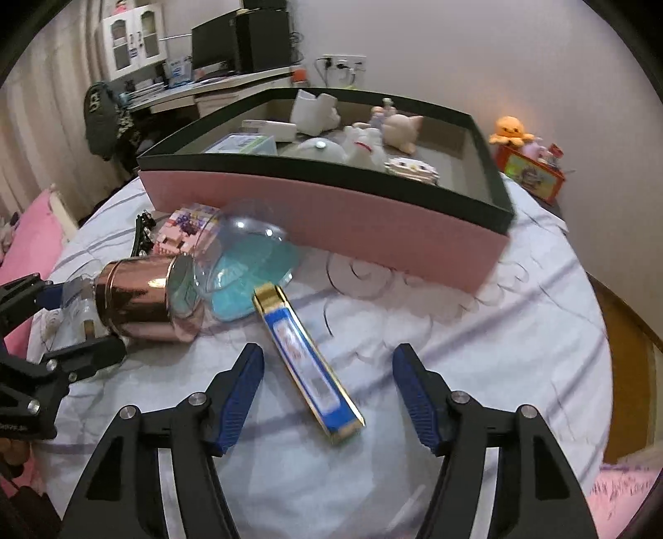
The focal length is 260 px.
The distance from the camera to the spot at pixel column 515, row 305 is 13.0 cm.
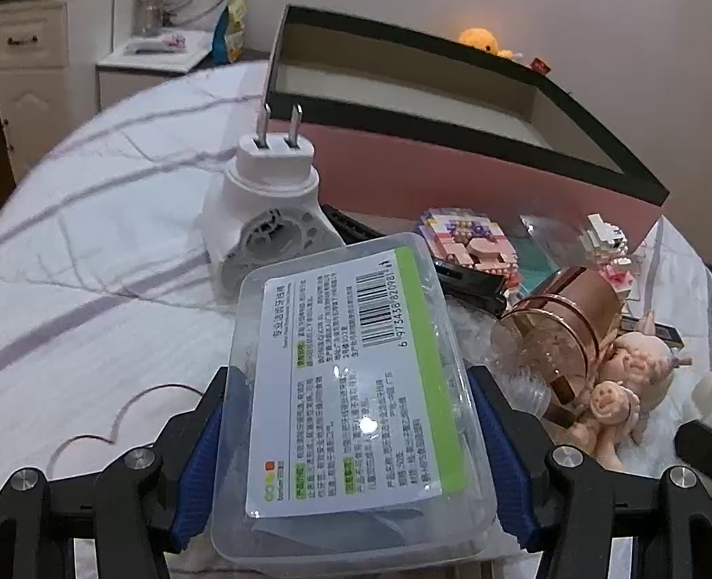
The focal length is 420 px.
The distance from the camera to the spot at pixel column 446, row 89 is 39.3 cm.
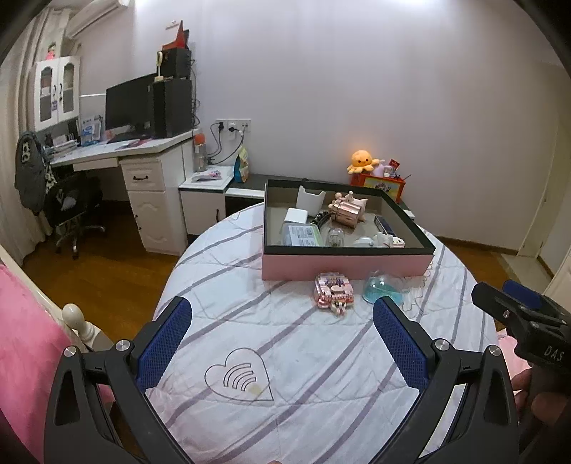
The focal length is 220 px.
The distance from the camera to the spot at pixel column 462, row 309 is 25.3 cm.
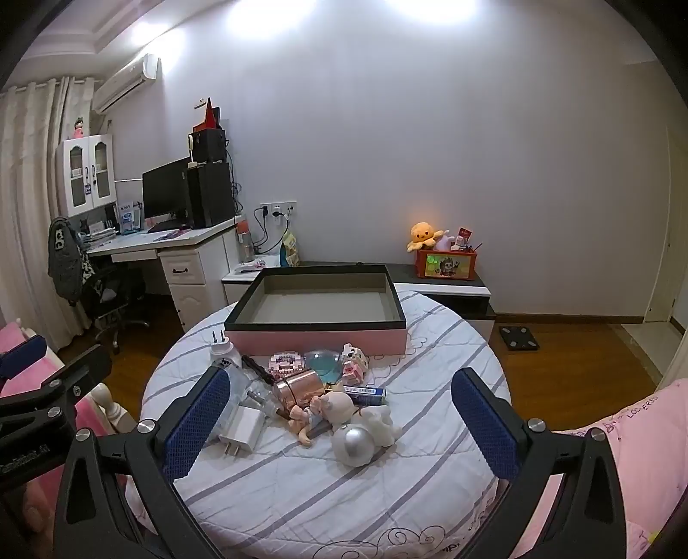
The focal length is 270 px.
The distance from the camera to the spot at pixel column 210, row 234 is 127.6 cm.
